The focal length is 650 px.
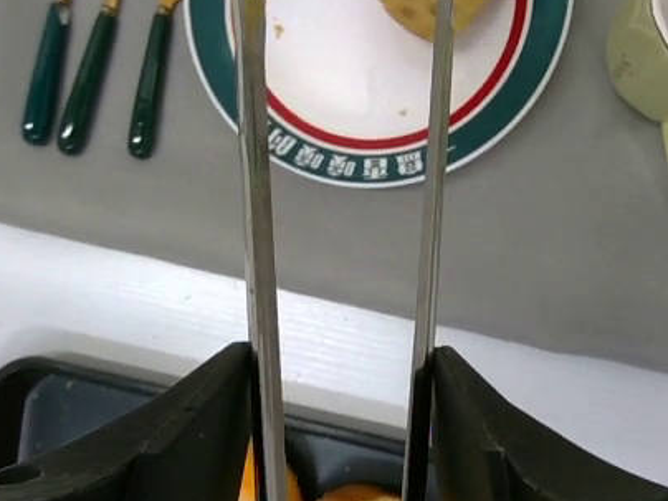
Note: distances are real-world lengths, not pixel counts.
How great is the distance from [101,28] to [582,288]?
303 millimetres

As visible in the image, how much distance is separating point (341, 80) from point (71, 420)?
0.260 m

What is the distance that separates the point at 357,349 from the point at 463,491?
27.3 centimetres

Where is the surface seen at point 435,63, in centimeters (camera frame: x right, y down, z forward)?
(5.4, -9.8, 34.3)

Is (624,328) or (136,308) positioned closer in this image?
(624,328)

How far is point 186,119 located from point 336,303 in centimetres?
13.5

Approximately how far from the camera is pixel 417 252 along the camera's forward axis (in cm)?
34.9

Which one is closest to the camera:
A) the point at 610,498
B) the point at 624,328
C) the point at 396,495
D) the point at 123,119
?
the point at 610,498

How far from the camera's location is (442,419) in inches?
4.76

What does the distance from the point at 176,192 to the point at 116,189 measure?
0.037 metres

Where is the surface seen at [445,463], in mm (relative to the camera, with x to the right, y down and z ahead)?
(21, 40, 118)

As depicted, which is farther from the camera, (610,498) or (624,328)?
(624,328)

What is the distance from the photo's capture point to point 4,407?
1.302ft

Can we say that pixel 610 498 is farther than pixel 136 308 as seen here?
No

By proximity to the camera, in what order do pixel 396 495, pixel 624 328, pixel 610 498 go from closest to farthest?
1. pixel 610 498
2. pixel 624 328
3. pixel 396 495

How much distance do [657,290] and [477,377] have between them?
25.3 centimetres

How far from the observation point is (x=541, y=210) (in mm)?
339

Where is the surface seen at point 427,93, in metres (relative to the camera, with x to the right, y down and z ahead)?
(0.050, -0.083, 0.347)

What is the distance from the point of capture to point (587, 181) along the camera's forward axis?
13.19 inches

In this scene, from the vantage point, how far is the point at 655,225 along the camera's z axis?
330 mm

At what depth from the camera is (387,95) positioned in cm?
35.2

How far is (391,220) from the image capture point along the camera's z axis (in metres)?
0.352

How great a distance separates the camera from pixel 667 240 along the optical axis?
1.078 ft
